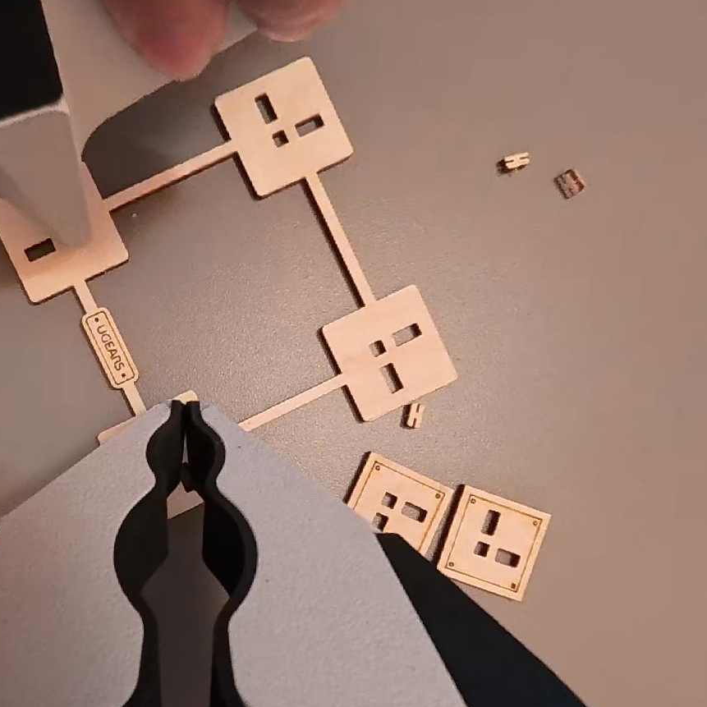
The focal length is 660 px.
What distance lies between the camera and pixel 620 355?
0.188m

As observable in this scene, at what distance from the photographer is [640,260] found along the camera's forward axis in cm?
19.3

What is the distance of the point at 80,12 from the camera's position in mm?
90

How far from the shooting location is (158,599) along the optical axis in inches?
5.64

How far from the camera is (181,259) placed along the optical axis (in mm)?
159

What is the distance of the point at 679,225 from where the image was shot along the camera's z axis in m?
0.198
